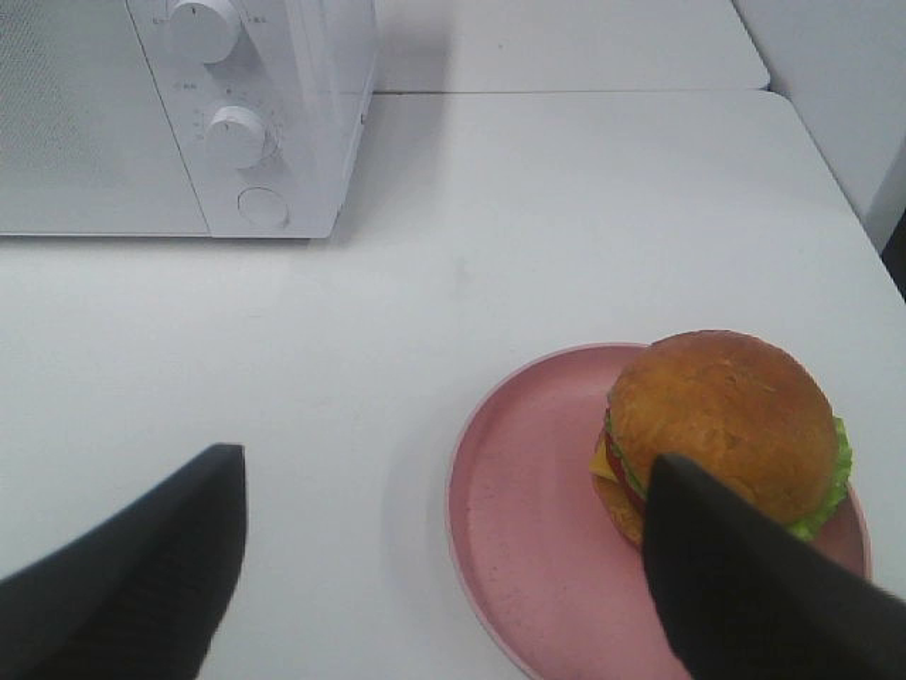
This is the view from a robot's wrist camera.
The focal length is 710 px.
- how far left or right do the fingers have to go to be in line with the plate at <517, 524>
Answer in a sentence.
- Relative to the jaws, the side-to-side position of the plate at <517, 524> is 3.8 cm to the right.
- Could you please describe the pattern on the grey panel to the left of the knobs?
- It is covered in a fine, regular pattern of tiny dots.
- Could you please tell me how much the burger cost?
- I'm sorry, but I can't tell the burger's price from a photo.
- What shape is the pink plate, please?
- Round
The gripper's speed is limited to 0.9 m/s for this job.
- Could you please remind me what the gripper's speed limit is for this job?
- 0.9 m/s
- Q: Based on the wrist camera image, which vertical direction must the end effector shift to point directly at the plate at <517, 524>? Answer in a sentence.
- Judging by the wrist camera, the tool tip reaches alignment with the plate at <517, 524> by moving down.
